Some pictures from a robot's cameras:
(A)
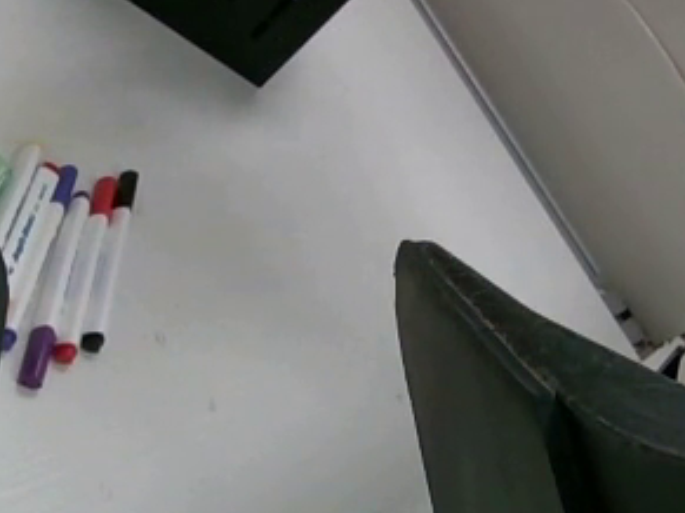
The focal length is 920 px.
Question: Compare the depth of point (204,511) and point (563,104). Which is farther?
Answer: point (563,104)

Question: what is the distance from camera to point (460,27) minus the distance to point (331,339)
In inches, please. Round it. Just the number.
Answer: 14

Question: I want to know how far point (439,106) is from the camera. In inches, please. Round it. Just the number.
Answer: 33

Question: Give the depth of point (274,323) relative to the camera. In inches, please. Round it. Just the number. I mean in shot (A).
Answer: 23

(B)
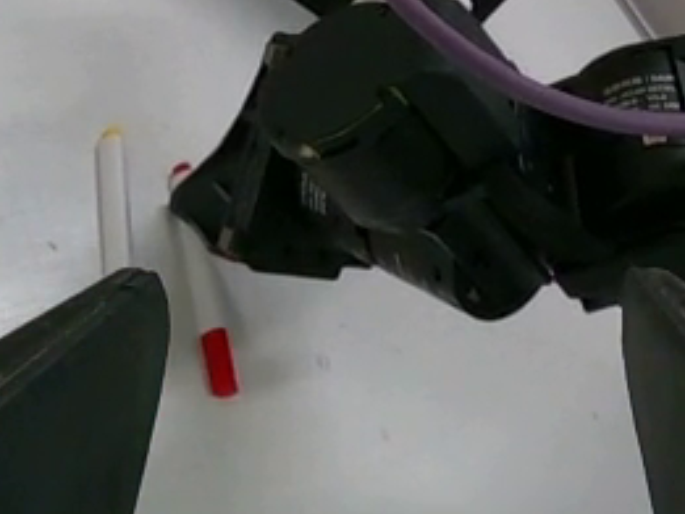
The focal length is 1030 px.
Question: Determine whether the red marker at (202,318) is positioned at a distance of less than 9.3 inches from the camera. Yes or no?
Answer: no

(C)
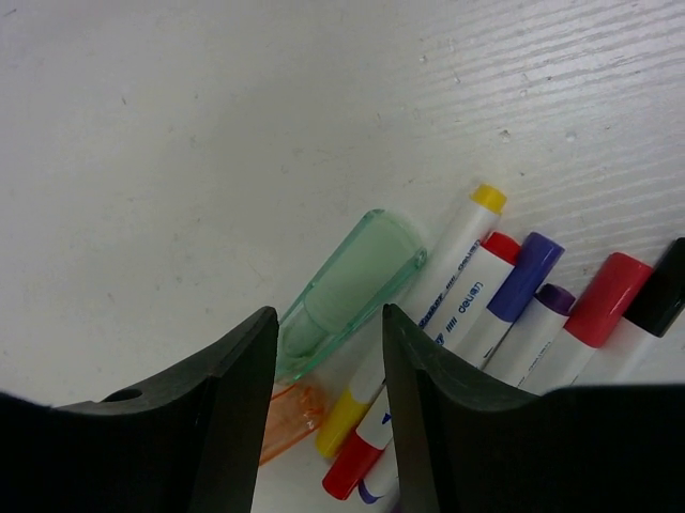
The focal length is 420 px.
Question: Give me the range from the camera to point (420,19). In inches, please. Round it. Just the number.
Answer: 6

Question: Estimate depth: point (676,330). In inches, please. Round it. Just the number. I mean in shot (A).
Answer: 35

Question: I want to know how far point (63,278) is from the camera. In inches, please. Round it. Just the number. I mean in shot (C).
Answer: 8

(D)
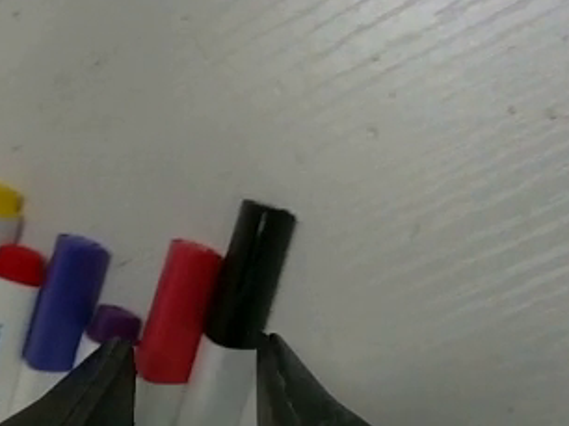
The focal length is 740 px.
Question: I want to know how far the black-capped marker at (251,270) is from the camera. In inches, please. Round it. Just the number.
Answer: 6

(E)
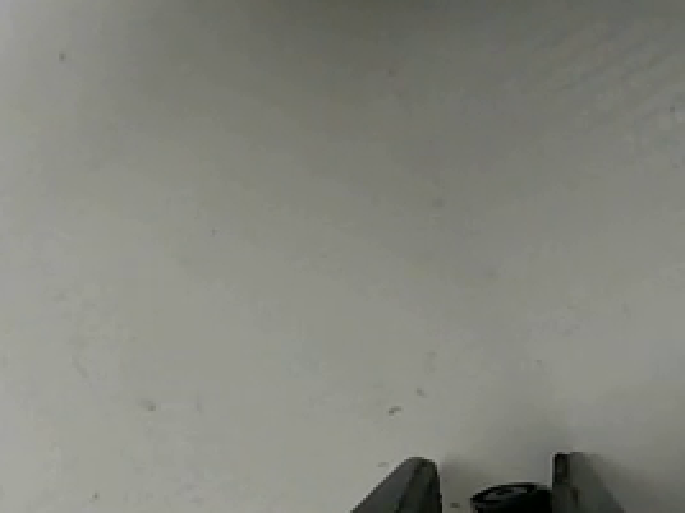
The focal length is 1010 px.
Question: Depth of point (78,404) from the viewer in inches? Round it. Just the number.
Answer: 7

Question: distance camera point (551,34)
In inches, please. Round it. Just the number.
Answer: 6

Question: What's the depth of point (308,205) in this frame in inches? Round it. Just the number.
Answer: 6

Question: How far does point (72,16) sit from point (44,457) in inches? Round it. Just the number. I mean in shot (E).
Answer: 3

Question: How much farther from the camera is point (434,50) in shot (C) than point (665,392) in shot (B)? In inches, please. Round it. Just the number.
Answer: 1

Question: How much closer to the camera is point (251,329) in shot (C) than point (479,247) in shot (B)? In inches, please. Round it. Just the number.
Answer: 9

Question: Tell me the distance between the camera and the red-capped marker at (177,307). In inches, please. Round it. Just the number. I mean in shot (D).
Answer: 6

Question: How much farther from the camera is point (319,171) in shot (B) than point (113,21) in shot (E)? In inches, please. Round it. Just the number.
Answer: 6

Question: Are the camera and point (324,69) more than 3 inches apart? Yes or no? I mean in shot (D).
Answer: yes

